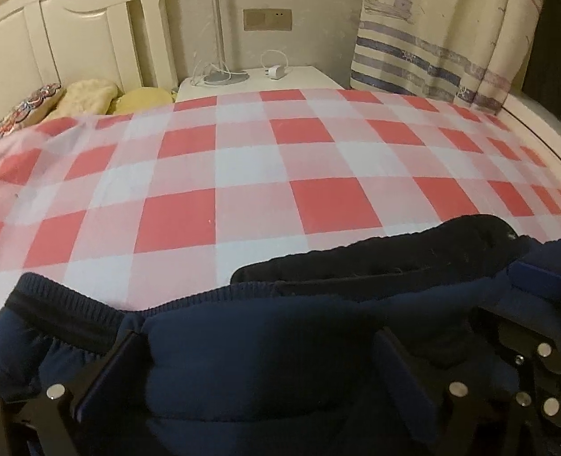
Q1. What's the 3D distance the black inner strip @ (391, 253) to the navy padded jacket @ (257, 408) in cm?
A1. About 10.9 cm, straight-line.

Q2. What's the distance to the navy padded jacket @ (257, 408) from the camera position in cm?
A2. About 7.8 cm.

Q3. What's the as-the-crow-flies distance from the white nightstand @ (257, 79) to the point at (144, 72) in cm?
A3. It's about 41.9 cm.

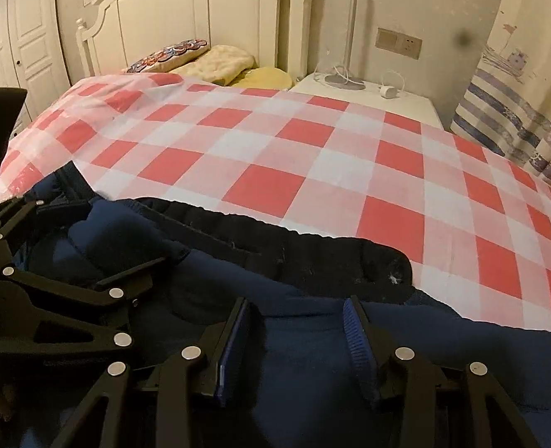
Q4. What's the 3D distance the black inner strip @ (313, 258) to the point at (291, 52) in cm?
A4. About 101.6 cm, straight-line.

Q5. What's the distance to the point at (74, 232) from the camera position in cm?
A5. About 14.3 cm.

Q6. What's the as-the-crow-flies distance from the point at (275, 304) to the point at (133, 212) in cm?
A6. It's about 11.2 cm.

